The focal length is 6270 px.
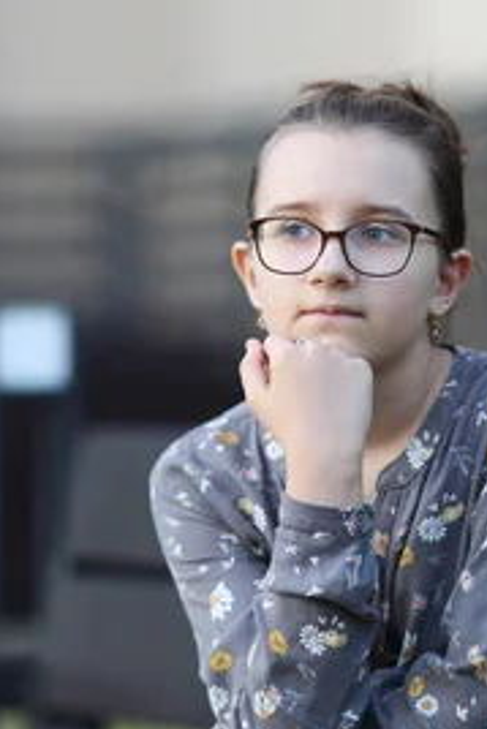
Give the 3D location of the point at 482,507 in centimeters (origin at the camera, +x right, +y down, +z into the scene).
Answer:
(23, 14, 601)

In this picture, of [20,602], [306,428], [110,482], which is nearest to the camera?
[306,428]

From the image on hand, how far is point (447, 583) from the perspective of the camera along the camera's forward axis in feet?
20.1

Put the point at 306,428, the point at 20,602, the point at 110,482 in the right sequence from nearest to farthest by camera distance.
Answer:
the point at 306,428 < the point at 110,482 < the point at 20,602

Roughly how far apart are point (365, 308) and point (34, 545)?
1882 cm

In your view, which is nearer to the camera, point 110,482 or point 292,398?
point 292,398

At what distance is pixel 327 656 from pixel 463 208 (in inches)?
31.7

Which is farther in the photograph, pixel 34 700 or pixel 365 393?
pixel 34 700

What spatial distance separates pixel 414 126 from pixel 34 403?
19003 mm

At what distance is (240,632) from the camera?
19.6 ft

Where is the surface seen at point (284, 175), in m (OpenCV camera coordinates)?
(0.04, -0.19, 6.15)

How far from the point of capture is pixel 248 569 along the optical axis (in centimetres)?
615

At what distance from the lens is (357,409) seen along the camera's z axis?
586 cm

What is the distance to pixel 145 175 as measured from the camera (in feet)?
85.8

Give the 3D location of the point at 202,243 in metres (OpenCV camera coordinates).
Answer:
(-0.17, -0.50, 25.85)

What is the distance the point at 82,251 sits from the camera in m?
26.6

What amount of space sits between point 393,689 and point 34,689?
3.58 metres

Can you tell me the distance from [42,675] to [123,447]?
404 millimetres

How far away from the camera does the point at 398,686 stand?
5.96 metres

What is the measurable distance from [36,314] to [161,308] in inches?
524

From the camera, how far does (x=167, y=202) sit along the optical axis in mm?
26129

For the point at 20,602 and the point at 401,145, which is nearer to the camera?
the point at 401,145

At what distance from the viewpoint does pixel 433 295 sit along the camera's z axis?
20.3 feet
